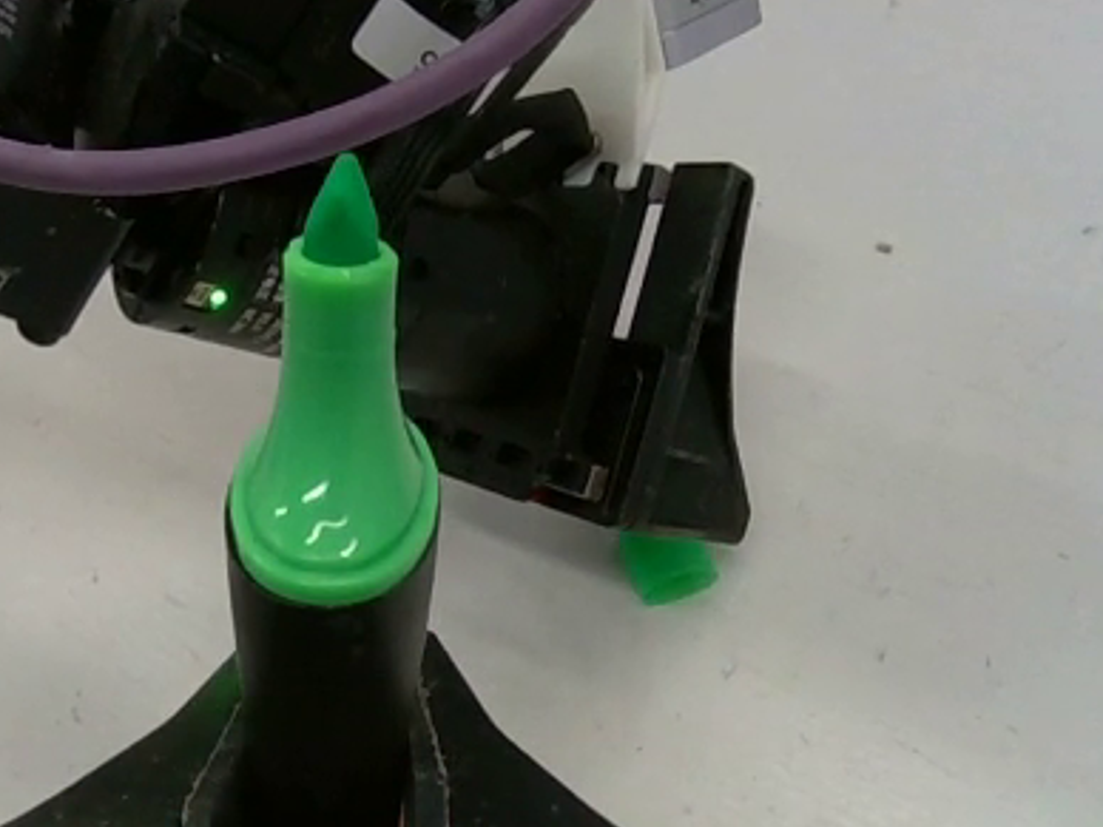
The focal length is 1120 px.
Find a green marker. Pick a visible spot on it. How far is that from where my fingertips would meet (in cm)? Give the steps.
Where the fingertips would meet: at (345, 655), depth ~ 14.9 cm
Green marker: at (331, 498), depth ~ 8.5 cm
Forward = object depth - fingertip depth = 8.5 - 14.9 = -6.4 cm
Right of the fingertips ~ 0.2 cm
Down from the fingertips ~ -1.9 cm
Distance = sqrt(forward**2 + right**2 + down**2) = sqrt((-6.4)**2 + 0.2**2 + (-1.9)**2) = 6.7 cm
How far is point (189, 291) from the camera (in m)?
0.238
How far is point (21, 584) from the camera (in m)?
0.439
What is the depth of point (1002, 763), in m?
0.323
